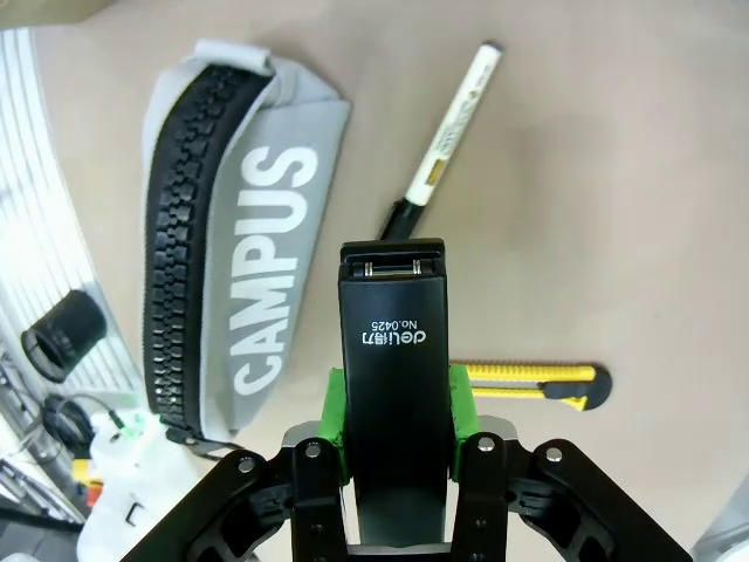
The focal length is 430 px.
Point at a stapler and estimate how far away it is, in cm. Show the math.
Location: (393, 375)
Edge pixels: (346, 395), (449, 391)
Span in the image = sqrt((449 - 346)^2 + (395 - 391)^2) = 103 px
Real span: about 2.9 cm
Depth = focal length * real span / span in the image = 430 * 2.9 / 103 = 12.1 cm
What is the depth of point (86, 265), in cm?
44.5
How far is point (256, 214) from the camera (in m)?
0.195
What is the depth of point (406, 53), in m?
0.185
